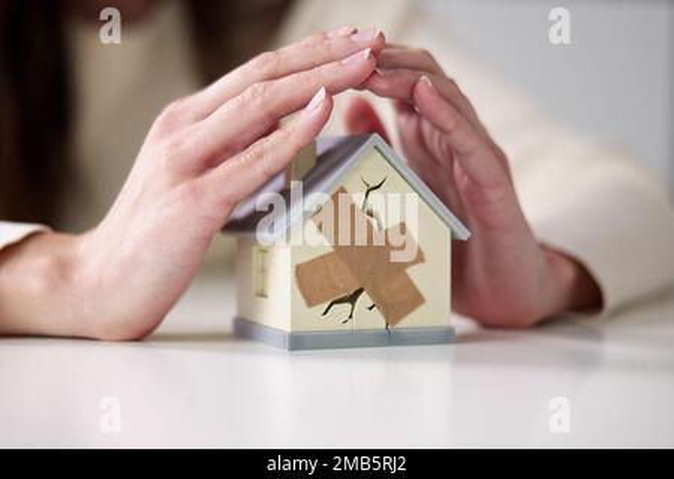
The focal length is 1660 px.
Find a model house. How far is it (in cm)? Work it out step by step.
Position in the image: (345, 252)
Edge pixels: (237, 261), (468, 237)
Size in the image = sqrt((468 - 237)^2 + (261 - 237)^2) = 232 px
True size ≈ 9.0 cm
Distance from the camera = focal length * true size / size in the image = 1660 * 9.0 / 232 = 64.4 cm
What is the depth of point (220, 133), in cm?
62.7
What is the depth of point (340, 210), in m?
0.64
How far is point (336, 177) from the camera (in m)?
0.63
